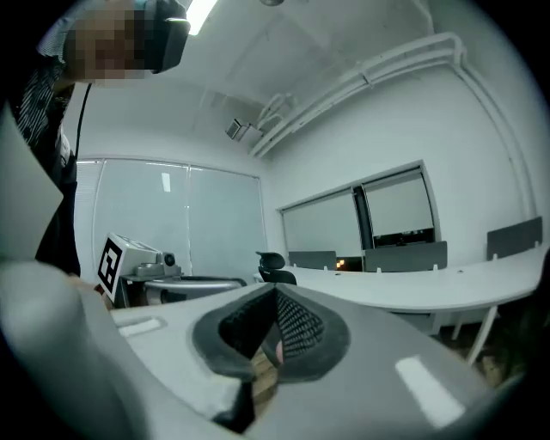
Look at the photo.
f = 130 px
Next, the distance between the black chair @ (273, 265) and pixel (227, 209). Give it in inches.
43.6
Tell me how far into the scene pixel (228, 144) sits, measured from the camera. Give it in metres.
1.971
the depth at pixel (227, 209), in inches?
70.8
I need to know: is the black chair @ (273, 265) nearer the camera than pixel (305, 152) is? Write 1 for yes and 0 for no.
1
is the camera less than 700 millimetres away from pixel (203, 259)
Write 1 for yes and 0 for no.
0
